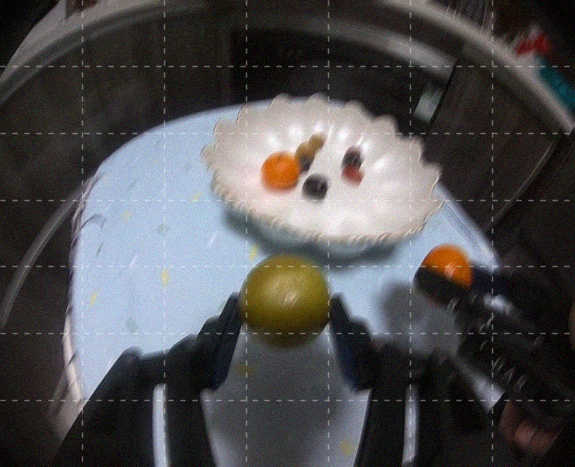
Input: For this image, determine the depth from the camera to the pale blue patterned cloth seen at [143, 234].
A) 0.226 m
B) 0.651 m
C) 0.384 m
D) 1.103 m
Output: A
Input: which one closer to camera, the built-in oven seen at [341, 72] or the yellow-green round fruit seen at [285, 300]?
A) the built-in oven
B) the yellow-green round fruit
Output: B
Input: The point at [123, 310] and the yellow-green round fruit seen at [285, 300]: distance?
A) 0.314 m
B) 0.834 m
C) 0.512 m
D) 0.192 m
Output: D
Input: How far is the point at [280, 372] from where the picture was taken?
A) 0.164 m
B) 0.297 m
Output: A
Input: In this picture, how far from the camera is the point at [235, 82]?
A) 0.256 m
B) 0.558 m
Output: B
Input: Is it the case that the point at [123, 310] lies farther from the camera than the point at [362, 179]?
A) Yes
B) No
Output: B
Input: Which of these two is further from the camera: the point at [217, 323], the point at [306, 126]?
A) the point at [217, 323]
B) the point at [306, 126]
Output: B
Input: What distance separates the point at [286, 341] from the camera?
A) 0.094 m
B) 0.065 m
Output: A
